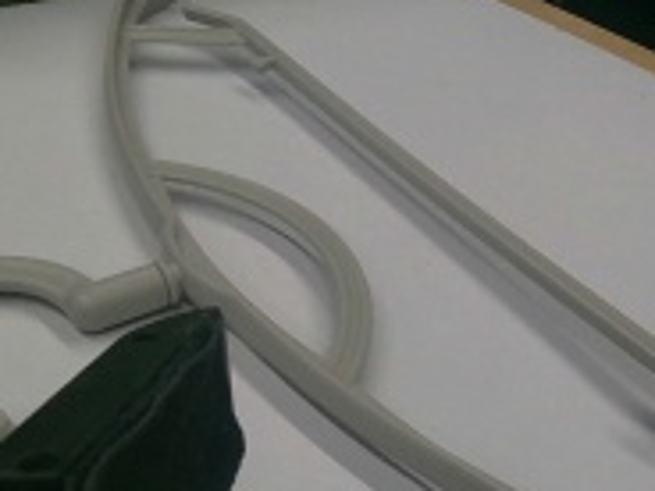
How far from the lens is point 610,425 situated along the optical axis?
209 mm

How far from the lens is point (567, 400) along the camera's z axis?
0.21 m

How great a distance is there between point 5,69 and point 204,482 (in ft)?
0.96

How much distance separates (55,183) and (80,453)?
224 millimetres

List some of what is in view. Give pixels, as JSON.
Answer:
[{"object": "hanger", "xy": [428, 318]}]

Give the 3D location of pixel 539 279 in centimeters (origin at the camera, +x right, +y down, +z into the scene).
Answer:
(7.2, 1.1, 25.6)

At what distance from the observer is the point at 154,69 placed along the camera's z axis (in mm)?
357

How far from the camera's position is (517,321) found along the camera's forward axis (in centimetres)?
24.3

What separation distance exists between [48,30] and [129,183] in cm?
13.1

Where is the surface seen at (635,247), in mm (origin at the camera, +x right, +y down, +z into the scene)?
(119, 0, 286)

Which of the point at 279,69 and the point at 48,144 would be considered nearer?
the point at 48,144

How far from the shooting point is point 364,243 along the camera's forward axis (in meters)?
0.27

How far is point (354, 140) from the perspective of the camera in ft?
1.08

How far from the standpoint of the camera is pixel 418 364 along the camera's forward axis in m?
0.22

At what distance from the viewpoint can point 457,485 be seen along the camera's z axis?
0.18 metres

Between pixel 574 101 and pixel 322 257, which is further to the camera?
pixel 574 101

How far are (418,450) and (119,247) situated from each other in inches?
4.68

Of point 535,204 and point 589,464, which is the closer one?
point 589,464
